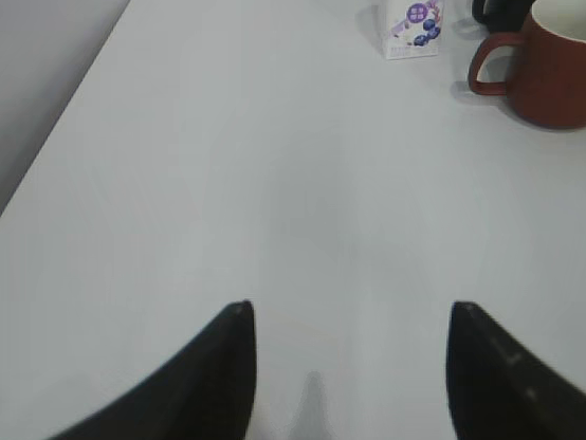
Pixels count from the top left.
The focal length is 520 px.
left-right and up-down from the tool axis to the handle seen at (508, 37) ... 0.129 meters to the right and 0.046 meters up
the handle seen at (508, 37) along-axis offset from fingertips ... 0.332 meters
